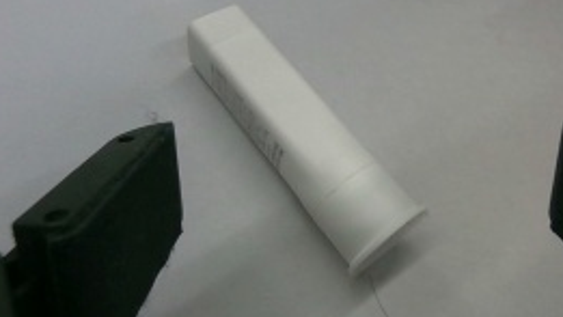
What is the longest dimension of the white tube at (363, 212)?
8.6 centimetres
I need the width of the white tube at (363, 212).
2.3 centimetres
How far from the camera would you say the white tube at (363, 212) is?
11.8 centimetres
